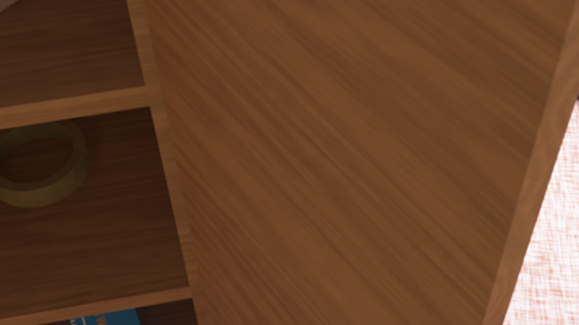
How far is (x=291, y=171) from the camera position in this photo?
0.399 m

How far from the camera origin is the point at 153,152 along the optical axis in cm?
78.8

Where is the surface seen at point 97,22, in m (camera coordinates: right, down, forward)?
(-0.128, -0.094, 0.554)

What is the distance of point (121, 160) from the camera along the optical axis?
783mm

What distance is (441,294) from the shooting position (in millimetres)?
329

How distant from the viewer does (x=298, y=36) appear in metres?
0.325

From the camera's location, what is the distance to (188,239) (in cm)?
64.1

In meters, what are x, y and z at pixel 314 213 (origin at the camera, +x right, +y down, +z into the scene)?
(0.012, 0.025, 0.401)

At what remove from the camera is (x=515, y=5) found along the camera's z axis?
21.5 cm

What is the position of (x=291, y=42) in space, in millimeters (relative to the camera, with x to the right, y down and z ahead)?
(1, -48, 333)

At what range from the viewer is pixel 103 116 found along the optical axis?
0.821 meters

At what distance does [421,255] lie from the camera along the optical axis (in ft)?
1.072

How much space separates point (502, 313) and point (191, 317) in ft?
2.158
